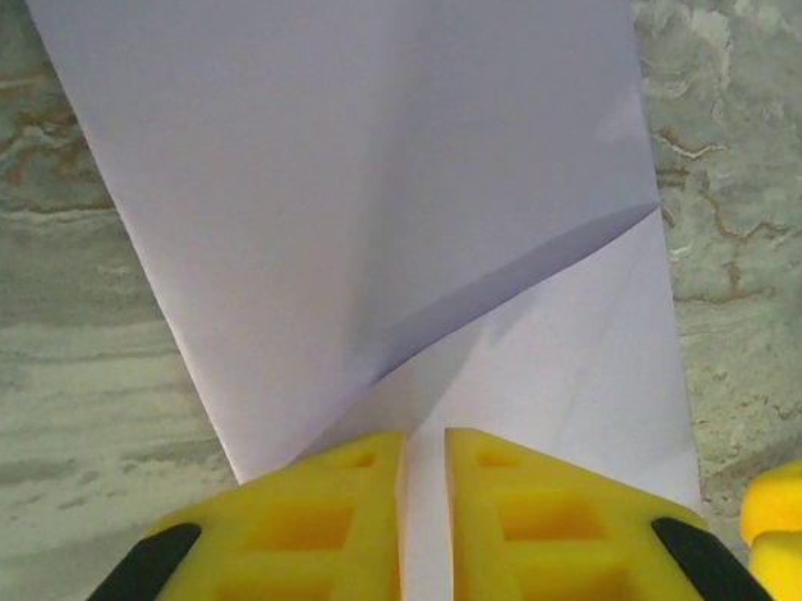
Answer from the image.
> lateral/vertical alignment correction for the paper at 353,84
Jog 1.1 cm to the left and 5.3 cm up.
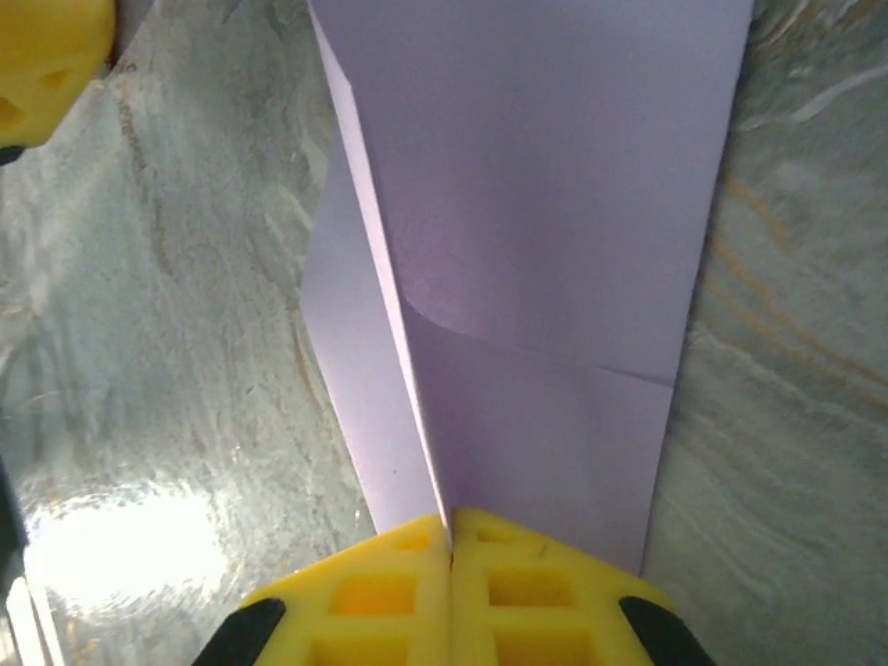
> lateral/vertical alignment correction for the paper at 534,144
Jog 1.6 cm to the right and 6.0 cm up.
